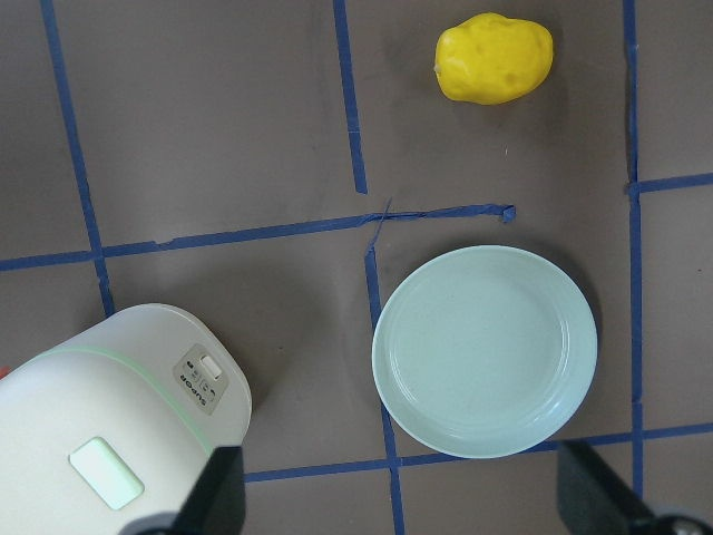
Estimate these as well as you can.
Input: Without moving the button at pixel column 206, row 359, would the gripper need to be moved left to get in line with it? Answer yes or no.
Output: Yes.
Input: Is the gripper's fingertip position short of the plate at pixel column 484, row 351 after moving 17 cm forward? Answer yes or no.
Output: Yes.
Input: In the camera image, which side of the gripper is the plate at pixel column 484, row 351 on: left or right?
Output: Right.
